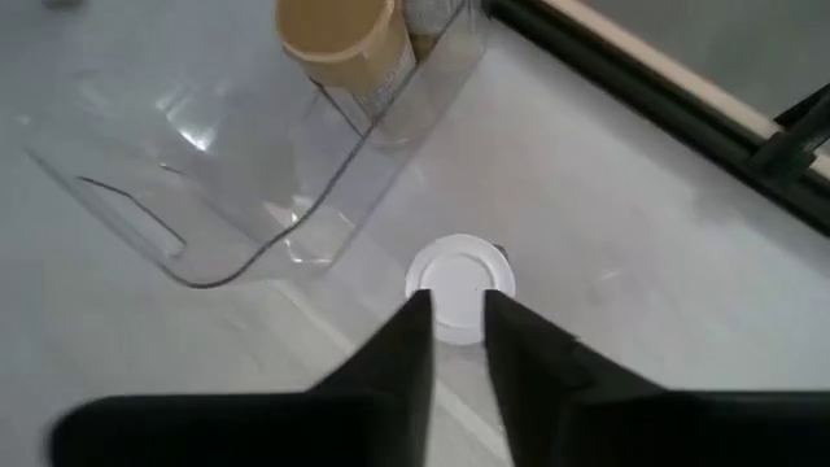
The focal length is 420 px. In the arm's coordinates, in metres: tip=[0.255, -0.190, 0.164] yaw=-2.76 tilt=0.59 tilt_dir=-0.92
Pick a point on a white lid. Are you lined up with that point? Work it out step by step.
White lid: pixel (459, 267)
Where the gripper would land: (484, 317)
Offset right in the picture ≈ -0.006 m
Offset up in the picture ≈ 0.018 m
Picture right, in the arm's axes = (cos(yaw), sin(yaw)) = (cos(-2.76), sin(-2.76)) = (-0.928, -0.372)
Picture up, in the arm's axes = (-sin(yaw), cos(yaw)) = (0.372, -0.928)
Move = offset right × picture right + offset up × picture up = -0.006 × (-0.928, -0.372) + 0.018 × (0.372, -0.928) = (0.012, -0.014) m
Goal = tip + move = (0.255, -0.190) + (0.012, -0.014) = (0.267, -0.204) m
Distance to move = √(0.012² + (-0.014)²) = 0.018 m
Lined up (within 0.02 m)? 0.018 < 0.02, so yes
